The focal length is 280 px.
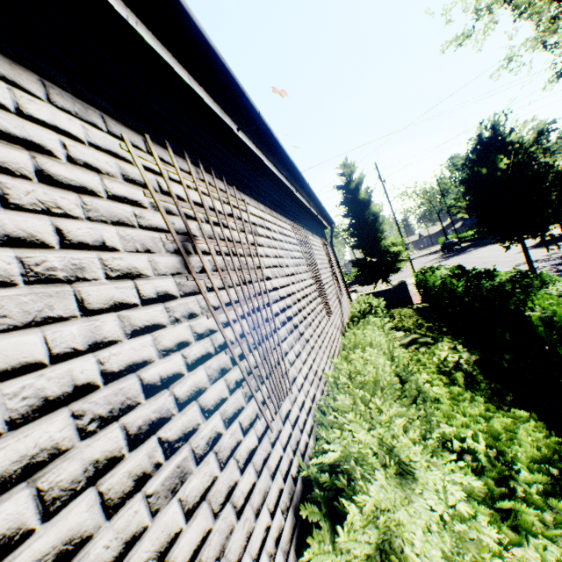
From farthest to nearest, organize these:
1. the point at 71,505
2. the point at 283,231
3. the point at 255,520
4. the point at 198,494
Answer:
the point at 283,231
the point at 255,520
the point at 198,494
the point at 71,505

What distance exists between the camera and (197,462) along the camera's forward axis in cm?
116

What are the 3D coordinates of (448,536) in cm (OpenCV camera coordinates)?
(83, 126, 139)

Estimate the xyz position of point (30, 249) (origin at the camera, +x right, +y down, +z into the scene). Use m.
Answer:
(-0.74, -0.09, 0.83)

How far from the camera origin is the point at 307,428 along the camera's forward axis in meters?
2.41

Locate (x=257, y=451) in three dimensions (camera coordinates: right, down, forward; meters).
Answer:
(-0.13, 0.97, 1.59)

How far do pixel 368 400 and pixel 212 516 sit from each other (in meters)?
1.60

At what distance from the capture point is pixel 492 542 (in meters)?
1.95

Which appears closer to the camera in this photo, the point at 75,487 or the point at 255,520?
the point at 75,487

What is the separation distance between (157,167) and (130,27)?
76 cm

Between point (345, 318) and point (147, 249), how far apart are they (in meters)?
6.76

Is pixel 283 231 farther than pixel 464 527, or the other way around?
pixel 283 231

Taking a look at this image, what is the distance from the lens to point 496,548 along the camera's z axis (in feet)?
6.27

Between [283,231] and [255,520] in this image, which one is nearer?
[255,520]

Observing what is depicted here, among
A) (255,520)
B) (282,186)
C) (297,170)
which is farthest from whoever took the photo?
(282,186)

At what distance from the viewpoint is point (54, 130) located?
1.04m

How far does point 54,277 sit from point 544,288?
6703mm

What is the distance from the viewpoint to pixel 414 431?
2.19 metres

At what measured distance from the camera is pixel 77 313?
0.90 metres

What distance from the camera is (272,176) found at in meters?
4.16

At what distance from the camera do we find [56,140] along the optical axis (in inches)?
40.9

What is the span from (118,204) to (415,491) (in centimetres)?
223

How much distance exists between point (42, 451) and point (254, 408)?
1.15 metres
